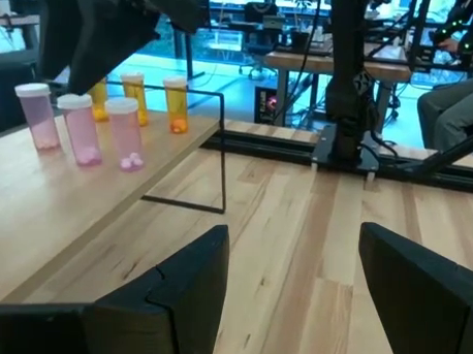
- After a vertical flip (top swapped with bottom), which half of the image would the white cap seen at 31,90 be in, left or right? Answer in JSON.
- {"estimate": "left"}
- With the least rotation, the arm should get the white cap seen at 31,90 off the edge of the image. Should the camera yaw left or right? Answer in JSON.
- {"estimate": "right"}
